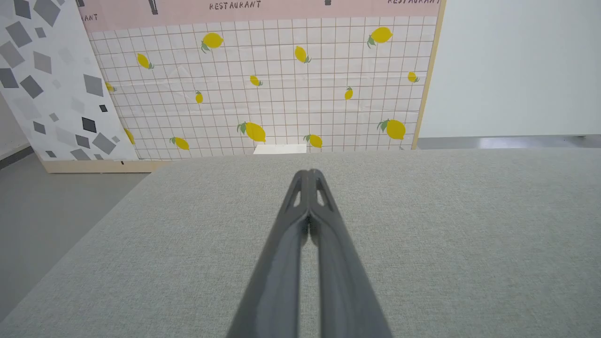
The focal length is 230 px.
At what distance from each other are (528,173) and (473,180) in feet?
0.362

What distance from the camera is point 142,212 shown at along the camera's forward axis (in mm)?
340

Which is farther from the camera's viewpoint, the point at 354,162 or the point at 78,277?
the point at 354,162

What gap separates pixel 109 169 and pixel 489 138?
1926mm

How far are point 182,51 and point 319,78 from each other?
506mm

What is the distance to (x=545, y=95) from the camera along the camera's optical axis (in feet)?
3.341

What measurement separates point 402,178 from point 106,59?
1.093 metres

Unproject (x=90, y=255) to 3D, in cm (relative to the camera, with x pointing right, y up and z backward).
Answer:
(-26.5, -12.0, -27.8)

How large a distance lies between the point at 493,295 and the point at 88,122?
54.67 inches

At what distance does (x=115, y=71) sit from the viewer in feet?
2.827

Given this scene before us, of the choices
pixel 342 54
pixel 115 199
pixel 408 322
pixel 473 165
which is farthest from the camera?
pixel 115 199

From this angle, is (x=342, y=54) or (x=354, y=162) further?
(x=342, y=54)

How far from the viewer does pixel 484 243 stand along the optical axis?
0.245m

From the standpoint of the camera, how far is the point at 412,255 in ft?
0.786

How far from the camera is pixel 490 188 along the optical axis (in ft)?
1.081

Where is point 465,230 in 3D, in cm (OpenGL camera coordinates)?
(19.5, -8.2, -26.3)

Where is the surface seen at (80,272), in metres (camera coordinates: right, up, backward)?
(-0.258, -0.132, -0.255)

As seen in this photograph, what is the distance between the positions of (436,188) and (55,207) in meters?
1.403

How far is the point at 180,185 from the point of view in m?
0.394

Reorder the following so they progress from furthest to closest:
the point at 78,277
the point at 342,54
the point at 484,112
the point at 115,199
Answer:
the point at 484,112 → the point at 115,199 → the point at 342,54 → the point at 78,277

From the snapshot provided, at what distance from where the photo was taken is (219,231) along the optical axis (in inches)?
11.33

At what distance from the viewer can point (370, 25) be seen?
765 millimetres

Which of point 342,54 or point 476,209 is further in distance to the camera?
point 342,54
